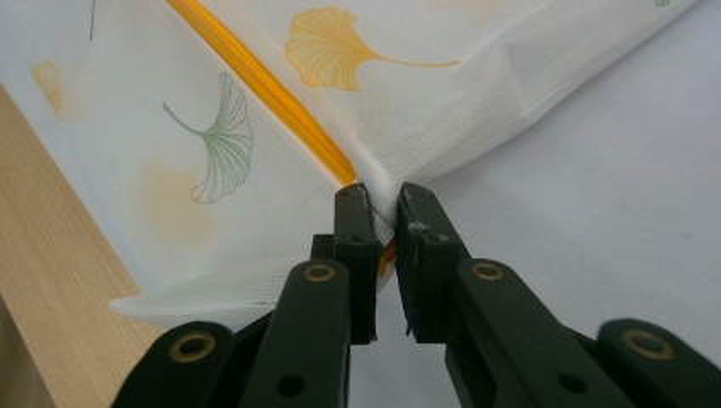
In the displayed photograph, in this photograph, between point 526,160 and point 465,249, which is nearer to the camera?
point 465,249

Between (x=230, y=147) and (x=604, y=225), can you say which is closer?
(x=604, y=225)

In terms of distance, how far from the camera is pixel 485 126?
0.131 meters

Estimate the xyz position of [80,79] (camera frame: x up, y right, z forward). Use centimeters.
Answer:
(7.3, -16.3, 21.5)

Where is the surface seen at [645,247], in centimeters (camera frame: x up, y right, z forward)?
(-1.5, 9.6, 12.3)

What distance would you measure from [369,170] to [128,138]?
5.91 inches

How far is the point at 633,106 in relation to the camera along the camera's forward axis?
13.9cm

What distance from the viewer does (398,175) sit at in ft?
0.383

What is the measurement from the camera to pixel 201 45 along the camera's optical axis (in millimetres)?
194

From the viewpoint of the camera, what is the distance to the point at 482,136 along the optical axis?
13.3 cm

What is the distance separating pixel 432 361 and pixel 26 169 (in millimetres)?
245

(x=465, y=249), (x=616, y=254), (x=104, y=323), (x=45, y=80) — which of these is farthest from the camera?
(x=45, y=80)

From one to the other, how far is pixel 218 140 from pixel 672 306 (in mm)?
191

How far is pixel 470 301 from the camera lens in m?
0.065

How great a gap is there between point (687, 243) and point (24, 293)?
29.1 cm

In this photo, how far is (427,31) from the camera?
0.168 meters

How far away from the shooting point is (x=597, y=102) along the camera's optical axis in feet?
0.469
